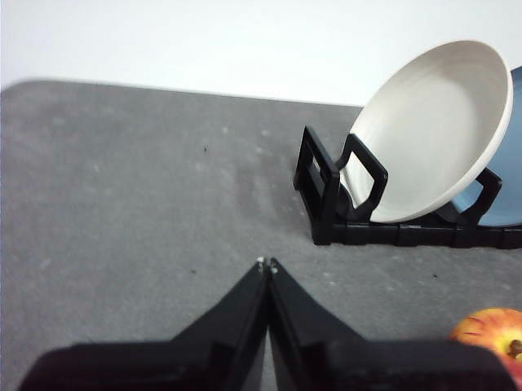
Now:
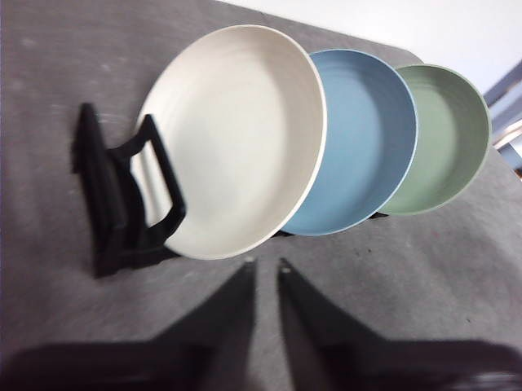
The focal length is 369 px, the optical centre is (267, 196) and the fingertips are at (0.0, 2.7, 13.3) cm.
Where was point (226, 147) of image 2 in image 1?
[419, 146]
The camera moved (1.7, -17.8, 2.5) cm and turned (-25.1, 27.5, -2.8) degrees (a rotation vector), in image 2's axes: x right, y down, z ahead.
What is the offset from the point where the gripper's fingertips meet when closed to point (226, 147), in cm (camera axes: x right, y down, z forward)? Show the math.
Match in image 1: (419, 146)
Lens distortion: small
Corrected for the turn = (419, 146) rotated by (25.1, -27.5, 2.8) degrees = (247, -28)
Disparity in y = -28 - 147 = -175 px
Pixels from centre = -28 - 196 = -224 px
Depth = (focal length × move down - pixels from centre × move ahead) / disparity = (369 × (-17.8) - (-224) × 2.5) / (-175) = (-6568.2 - (-560)) / (-175) = -6008.2 / (-175) = 34.3 cm
Right of the camera = (x - centre x) × depth / focal length = (226 - 267) × 34.3 / 369 = -3.8 cm
Down from the camera = (y - centre y) × depth / focal length = (147 - 196) × 34.3 / 369 = -4.6 cm
From the fingertips = (right, down, depth) - fingertips = (-3.8, -4.6, 34.3) - (0.0, 2.7, 13.3) = (-3.8, -7.3, 21.0) cm
Between the fingers? no
